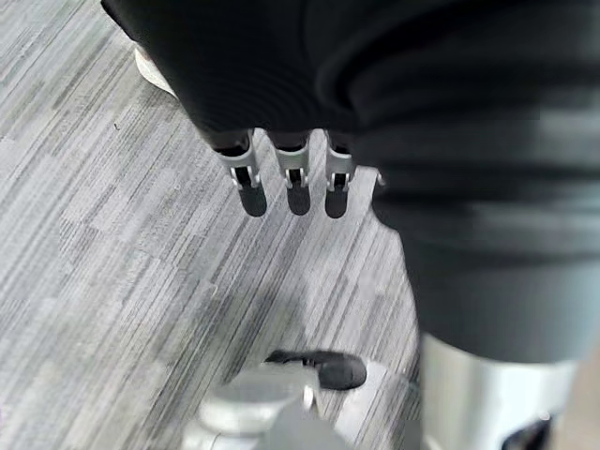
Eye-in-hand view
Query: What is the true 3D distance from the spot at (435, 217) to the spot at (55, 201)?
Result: Approximately 716 millimetres.
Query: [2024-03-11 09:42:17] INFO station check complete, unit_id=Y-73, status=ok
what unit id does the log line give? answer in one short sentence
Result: the unit id is Y-73.
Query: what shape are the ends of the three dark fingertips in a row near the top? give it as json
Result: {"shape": "rounded"}
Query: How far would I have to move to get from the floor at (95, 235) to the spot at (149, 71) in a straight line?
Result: roughly 342 millimetres
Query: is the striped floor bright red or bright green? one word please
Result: grey
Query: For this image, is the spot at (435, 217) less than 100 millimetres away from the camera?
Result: Yes.
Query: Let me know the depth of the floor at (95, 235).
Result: Looks like 544 millimetres.
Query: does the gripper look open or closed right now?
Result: open, fingers extended
